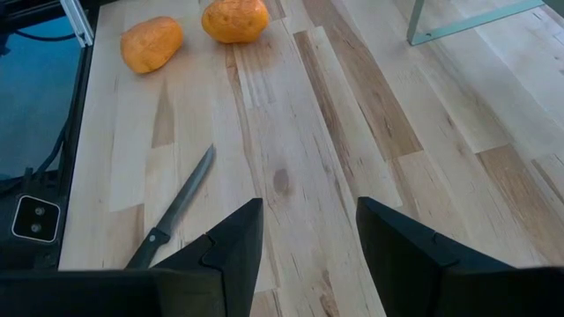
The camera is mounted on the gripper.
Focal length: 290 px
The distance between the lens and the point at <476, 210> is 26 cm.
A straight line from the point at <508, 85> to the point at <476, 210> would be 16 cm long.
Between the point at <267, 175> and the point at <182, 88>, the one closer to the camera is the point at <267, 175>.
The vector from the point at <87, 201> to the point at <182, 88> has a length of 18 cm.
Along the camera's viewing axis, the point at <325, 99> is 35 cm out.
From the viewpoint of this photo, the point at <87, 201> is 33 cm away.
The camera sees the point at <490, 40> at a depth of 35 cm.
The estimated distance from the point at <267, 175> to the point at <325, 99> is 12 cm.
